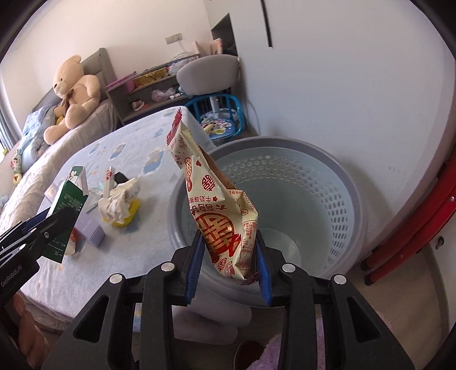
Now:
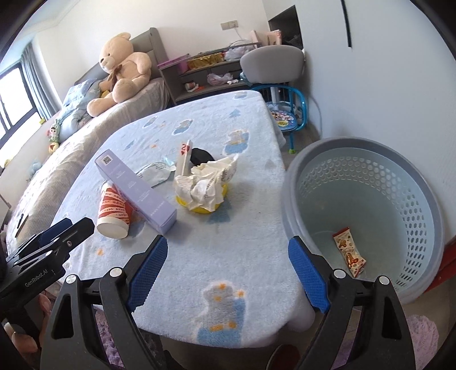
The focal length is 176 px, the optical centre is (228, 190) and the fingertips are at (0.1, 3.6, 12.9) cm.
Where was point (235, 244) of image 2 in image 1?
[141, 248]
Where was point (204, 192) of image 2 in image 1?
[114, 210]
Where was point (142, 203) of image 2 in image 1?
[77, 223]
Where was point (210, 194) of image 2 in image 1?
[118, 210]
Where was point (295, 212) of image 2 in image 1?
[172, 218]
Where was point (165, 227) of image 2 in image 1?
[95, 240]
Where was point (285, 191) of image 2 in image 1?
[170, 201]
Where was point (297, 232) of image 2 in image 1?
[171, 234]
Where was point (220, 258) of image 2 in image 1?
[131, 260]
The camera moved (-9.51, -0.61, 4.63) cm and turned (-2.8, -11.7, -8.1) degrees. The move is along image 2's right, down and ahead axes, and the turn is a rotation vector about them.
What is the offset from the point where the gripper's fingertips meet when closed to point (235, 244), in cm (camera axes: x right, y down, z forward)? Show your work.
Same point in image 1: (141, 248)
Lens distortion: too large to triangulate
Depth: about 19.7 cm
Right of the camera: about 0.9 cm
Down from the camera: about 6.2 cm
From the fingertips = (right, down, depth) - fingertips = (0.9, 6.2, 19.7) - (0.1, 3.6, 12.9) = (0.8, 2.6, 6.8) cm
Between the fingers? no
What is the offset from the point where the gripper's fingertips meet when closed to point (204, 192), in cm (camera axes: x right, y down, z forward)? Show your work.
Same point in image 1: (114, 210)
Lens distortion: too large to triangulate
Depth: about 20.4 cm
Right of the camera = (x - centre x) * depth / focal length = (204 - 228) * 20.4 / 176 = -2.8 cm
Down from the camera = (y - centre y) * depth / focal length = (192 - 190) * 20.4 / 176 = 0.2 cm
From the fingertips = (right, down, depth) - fingertips = (-2.8, 0.2, 20.4) - (0.1, 3.6, 12.9) = (-2.9, -3.4, 7.5) cm
Between the fingers? no
